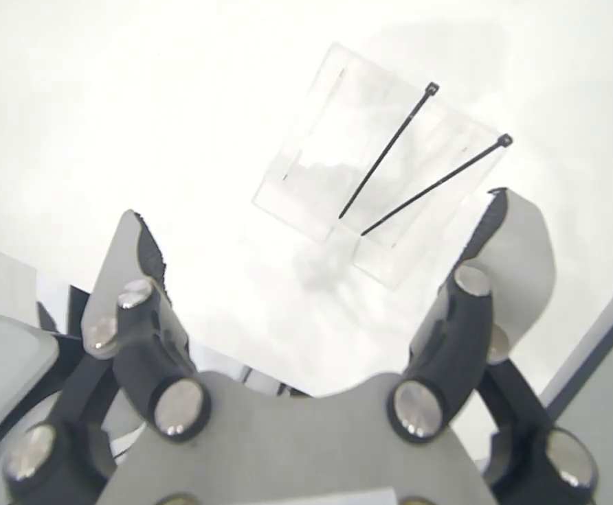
Query: Distance of pixel column 88, row 188 from the lens in millimetres? Tell me briefly.
Result: Approximately 237 mm.
Query: Depth reading at pixel column 378, row 175 in millimetres? Tell me briefly.
Result: That's 186 mm.
Query: distance from pixel column 603, row 488 to pixel column 88, row 188 in millimetres? Tell me briefly.
Result: It comes to 1197 mm.
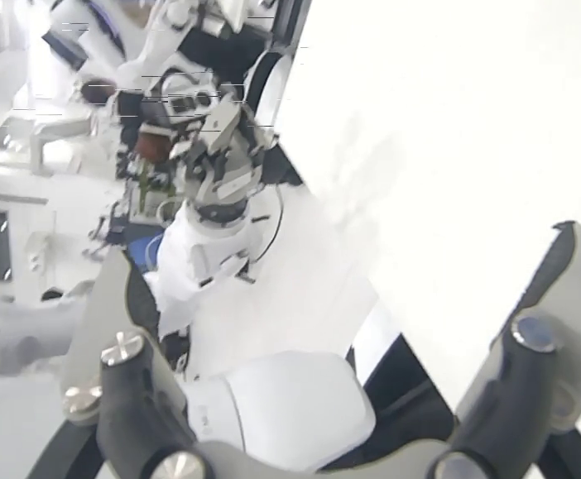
Query: Distance of pixel column 217, row 40 from the lens in millimetres? Tell me briefly.
Result: Approximately 2161 mm.
Query: Depth reading at pixel column 311, row 236 in millimetres? Tell me briefly.
Result: That's 2050 mm.
Query: distance from pixel column 256, row 173 to pixel column 258, row 7 in millimetres? Tell me briefly.
Result: It comes to 2813 mm.
